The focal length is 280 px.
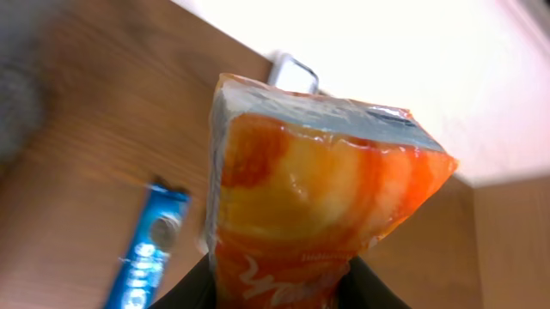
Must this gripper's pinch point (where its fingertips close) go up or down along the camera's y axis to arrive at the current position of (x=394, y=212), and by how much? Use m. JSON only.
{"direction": "up", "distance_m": 0.020}

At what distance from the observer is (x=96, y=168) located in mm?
392

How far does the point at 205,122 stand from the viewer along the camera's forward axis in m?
0.50

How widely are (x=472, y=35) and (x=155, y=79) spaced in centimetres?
53.4

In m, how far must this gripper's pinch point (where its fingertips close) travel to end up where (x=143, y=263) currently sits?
0.37

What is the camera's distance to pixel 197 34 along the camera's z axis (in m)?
0.53

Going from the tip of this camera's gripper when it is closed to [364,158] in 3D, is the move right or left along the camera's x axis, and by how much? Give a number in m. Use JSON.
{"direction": "right", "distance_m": 0.020}

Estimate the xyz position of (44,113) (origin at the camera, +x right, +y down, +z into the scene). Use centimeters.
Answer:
(-31.7, -5.6, 37.5)

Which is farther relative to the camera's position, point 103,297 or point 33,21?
point 33,21

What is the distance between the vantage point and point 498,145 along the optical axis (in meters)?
0.72

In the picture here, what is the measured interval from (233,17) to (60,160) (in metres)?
0.37

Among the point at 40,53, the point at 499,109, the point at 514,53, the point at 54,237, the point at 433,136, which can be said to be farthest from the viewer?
the point at 433,136

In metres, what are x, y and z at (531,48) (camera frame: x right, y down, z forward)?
(0.420, -0.176, 0.457)

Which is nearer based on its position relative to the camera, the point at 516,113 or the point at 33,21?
the point at 33,21

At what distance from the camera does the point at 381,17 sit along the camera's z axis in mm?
463

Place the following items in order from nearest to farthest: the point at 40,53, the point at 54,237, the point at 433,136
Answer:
the point at 54,237 < the point at 40,53 < the point at 433,136

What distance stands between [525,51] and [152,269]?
688 millimetres

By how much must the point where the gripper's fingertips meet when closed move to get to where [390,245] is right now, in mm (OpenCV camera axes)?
(276, 184, 577)

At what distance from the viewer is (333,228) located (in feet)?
0.21

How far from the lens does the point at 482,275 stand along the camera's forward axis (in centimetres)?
85.2

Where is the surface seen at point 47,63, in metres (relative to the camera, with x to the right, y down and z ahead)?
(-0.327, -0.131, 0.393)

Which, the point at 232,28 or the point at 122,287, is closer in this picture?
the point at 122,287

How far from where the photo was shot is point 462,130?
2.260ft

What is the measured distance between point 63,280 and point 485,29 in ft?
2.32

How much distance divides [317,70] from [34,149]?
504 millimetres

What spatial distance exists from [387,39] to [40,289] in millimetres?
629

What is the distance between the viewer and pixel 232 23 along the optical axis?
0.53m
